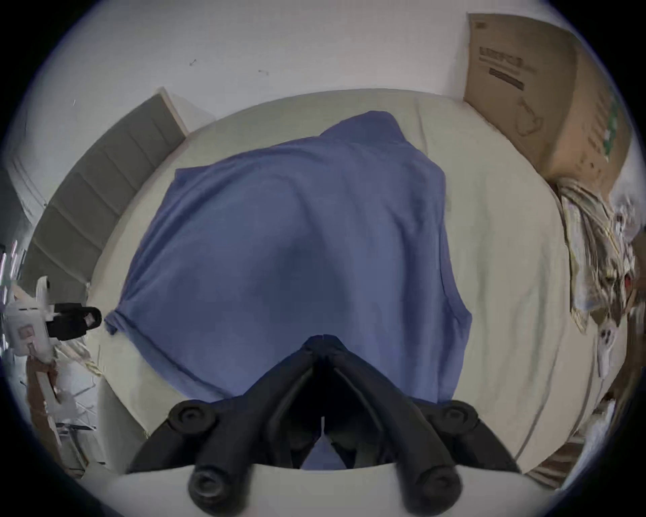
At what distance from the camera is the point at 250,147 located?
0.404 meters

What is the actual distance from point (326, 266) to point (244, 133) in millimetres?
529

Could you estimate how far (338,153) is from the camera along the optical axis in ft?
1.005

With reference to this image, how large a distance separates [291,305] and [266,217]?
13.4 centimetres

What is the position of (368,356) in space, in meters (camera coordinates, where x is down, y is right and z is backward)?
(0.091, 0.043, -0.160)

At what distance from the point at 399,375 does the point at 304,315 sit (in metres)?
0.112

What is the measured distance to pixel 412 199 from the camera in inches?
9.49

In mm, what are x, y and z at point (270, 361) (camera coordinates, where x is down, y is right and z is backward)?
(105, -53, -173)

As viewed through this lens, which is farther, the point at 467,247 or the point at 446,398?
the point at 467,247

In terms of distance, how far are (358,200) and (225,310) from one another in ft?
0.741

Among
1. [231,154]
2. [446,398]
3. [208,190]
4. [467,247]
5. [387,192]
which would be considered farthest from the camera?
[231,154]

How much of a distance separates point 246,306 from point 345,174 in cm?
23.8

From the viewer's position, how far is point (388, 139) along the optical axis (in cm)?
32.2

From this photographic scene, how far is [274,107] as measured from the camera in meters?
0.571

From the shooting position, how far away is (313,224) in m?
0.244

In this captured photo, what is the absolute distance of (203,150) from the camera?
0.492 meters

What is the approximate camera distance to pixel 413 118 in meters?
0.379

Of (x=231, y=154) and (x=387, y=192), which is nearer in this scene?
(x=387, y=192)

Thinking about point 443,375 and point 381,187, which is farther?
point 381,187

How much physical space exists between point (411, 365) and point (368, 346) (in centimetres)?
4.6

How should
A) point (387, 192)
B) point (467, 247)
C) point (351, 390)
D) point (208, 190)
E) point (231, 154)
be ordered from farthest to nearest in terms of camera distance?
point (231, 154)
point (208, 190)
point (387, 192)
point (467, 247)
point (351, 390)

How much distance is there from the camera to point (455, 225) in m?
0.212

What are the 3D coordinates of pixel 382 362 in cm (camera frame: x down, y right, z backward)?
(9.6, 5.5, -15.6)
